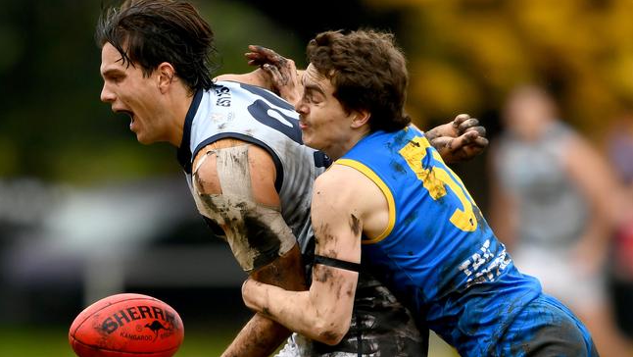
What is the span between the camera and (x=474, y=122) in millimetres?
12305

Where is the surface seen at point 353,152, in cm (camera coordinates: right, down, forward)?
(14, -10, 1055)

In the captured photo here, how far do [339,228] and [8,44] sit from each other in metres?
24.1

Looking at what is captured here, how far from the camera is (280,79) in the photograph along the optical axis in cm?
1252

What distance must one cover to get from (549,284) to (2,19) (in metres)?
12.7

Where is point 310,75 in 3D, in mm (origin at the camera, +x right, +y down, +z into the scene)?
(-25, -406, 10750)

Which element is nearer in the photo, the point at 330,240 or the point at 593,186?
the point at 330,240

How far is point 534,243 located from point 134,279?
737cm

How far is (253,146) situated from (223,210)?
0.29 metres

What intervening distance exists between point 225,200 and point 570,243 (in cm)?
1241

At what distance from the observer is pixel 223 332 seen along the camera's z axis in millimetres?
29656

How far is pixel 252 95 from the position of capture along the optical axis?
11.5 m

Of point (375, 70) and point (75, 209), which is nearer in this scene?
point (375, 70)

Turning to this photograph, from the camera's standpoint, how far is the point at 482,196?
3281 cm

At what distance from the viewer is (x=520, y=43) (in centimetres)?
2916

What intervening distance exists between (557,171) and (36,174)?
535 inches

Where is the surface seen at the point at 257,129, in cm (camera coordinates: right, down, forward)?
(-24, -19, 1095)

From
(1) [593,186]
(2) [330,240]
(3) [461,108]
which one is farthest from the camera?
(3) [461,108]

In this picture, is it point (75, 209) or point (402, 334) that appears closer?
point (402, 334)

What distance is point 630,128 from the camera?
27470mm

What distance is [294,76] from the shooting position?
12555 millimetres

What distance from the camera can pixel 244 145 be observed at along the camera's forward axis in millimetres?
10789

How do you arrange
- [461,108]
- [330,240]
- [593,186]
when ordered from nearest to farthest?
[330,240] < [593,186] < [461,108]
